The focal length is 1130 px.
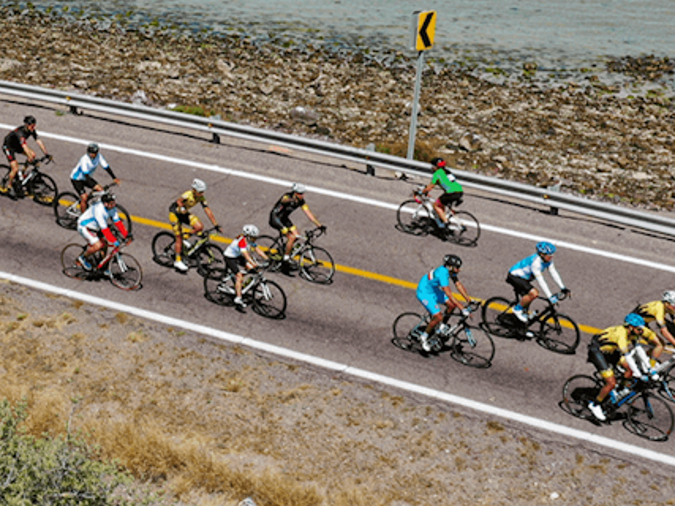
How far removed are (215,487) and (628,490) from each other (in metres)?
5.25

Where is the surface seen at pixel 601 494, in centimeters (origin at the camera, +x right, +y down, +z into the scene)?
(323, 300, 1556)

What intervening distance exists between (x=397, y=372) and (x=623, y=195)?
11078mm

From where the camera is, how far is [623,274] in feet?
69.7

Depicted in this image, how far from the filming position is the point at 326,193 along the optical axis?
23.4m

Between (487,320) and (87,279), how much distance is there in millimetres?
6650

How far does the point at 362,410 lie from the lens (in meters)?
16.6

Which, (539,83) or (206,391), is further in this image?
(539,83)

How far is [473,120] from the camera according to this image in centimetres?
3073

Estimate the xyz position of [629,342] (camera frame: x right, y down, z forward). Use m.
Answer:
(3.84, 1.16, 16.47)

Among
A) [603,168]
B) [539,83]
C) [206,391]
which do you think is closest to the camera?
[206,391]

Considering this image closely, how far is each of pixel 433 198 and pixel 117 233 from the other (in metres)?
6.29

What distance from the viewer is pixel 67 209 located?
69.6ft

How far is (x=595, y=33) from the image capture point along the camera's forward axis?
128 feet

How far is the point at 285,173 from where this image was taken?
2429cm

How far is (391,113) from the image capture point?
30794 millimetres

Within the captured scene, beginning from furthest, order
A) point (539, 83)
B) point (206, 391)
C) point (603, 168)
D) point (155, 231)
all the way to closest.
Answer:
point (539, 83), point (603, 168), point (155, 231), point (206, 391)

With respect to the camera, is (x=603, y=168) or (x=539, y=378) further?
(x=603, y=168)

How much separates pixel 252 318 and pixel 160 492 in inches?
189

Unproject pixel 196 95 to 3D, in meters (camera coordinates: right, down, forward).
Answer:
(-3.85, -4.31, 30.78)

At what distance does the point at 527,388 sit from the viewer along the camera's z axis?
1765 centimetres

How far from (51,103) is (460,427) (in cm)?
1433

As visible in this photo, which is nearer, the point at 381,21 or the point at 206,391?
the point at 206,391
